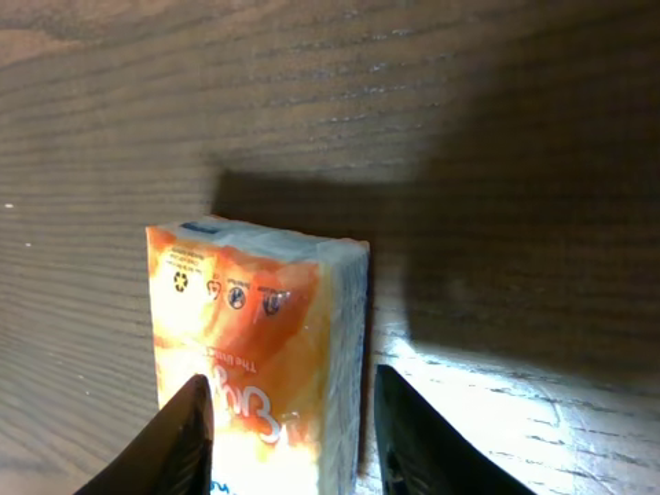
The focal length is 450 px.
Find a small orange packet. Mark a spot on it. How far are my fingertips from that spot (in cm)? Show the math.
Where the fingertips would meet: pixel (281, 409), depth ≈ 9.5 cm
Small orange packet: pixel (259, 344), depth ≈ 8.8 cm
Forward = object depth - fingertip depth = 8.8 - 9.5 = -0.7 cm
Right of the fingertips ≈ -0.4 cm
Down from the fingertips ≈ -1.5 cm
Distance = √(forward² + right² + down²) = √((-0.7)² + (-0.4)² + (-1.5)²) = 1.7 cm
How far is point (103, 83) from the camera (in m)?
0.139
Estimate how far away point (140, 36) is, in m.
0.127
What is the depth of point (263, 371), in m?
0.089
